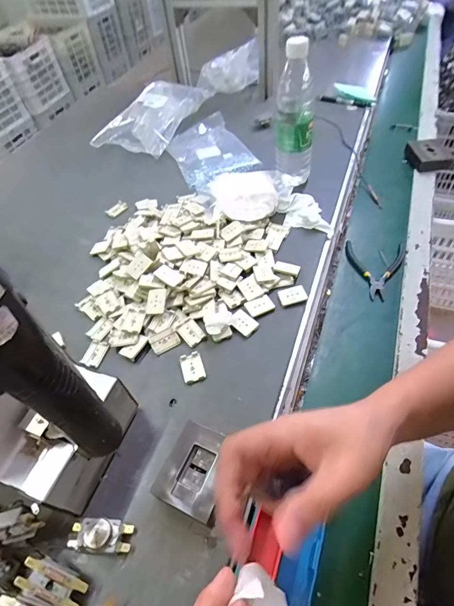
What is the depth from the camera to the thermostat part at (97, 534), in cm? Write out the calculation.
Opposite edges: (67, 539), (131, 545)
Real size parallel to the image plane ≈ 6.2 cm
Size in pixels = sqrt((131 - 67)^2 + (545 - 539)^2) = 64 px
Focal length ≈ 360 px
Distance = focal length * real size / size in pixels = 360 * 6.2 / 64 = 34.9 cm
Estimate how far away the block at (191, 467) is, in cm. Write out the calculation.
Opposite edges: (221, 434), (182, 512)
Real size parallel to the image plane ≈ 9.2 cm
Size in pixels = sqrt((221 - 182)^2 + (512 - 434)^2) = 87 px
Distance = focal length * real size / size in pixels = 360 * 9.2 / 87 = 38.1 cm
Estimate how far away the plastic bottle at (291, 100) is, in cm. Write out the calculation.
Opposite edges: (301, 35), (300, 183)
Real size parallel to the image plane ≈ 25.2 cm
Size in pixels = sqrt((301 - 300)^2 + (183 - 35)^2) = 148 px
Distance = focal length * real size / size in pixels = 360 * 25.2 / 148 = 61.3 cm
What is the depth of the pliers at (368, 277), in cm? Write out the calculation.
Opposite edges: (346, 240), (382, 302)
Real size parallel to the image plane ≈ 11.5 cm
Size in pixels = sqrt((382 - 346)^2 + (302 - 240)^2) = 72 px
Distance = focal length * real size / size in pixels = 360 * 11.5 / 72 = 57.5 cm
